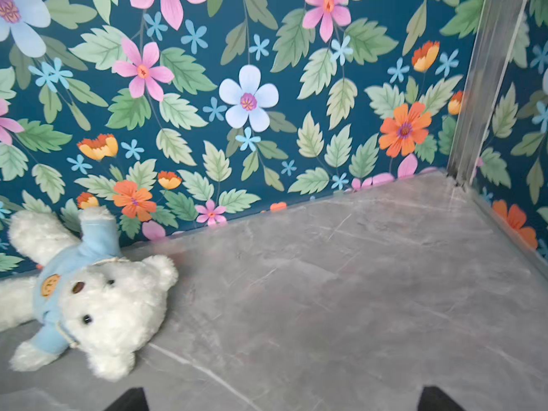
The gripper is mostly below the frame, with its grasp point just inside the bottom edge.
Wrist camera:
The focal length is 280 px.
1. What's the along-axis gap between the gripper tips and the white teddy bear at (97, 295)?
about 21.1cm
2. What is the lateral distance, with direction, from the gripper tips to the white teddy bear?
left 21.7cm
